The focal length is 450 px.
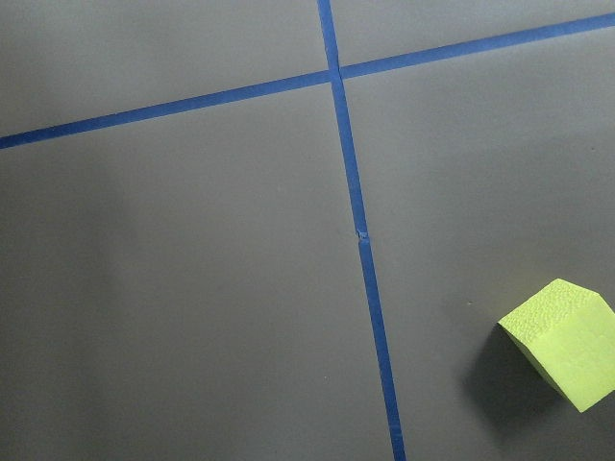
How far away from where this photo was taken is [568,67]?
13.70 inches

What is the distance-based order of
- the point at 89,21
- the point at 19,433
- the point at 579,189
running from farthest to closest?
the point at 19,433, the point at 89,21, the point at 579,189

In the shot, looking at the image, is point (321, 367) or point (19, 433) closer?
point (321, 367)

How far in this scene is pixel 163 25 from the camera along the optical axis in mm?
372

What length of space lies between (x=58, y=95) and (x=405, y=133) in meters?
0.297

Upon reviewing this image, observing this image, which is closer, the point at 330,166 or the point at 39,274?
the point at 330,166

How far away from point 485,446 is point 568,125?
27.1 centimetres

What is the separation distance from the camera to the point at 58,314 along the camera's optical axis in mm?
399

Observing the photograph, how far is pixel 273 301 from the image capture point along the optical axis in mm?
382

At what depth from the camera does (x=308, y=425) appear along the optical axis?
15.23 inches

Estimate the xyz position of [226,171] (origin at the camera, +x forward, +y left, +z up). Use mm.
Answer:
(377, 69, 52)

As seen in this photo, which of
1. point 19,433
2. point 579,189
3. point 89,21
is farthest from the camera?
point 19,433

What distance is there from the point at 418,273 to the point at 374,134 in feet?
0.392

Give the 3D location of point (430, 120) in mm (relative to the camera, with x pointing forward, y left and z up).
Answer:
(360, -99, 91)

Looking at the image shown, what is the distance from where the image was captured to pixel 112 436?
0.403 metres

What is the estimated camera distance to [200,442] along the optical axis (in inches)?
15.61

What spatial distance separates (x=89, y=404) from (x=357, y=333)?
9.86 inches

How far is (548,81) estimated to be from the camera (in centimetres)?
35.0

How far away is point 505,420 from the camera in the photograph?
14.66 inches

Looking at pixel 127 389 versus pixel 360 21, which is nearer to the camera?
pixel 360 21

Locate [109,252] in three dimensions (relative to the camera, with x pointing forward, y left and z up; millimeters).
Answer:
(391, 174, -17)

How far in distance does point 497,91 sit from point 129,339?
373 mm

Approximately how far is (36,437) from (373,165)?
0.393 m
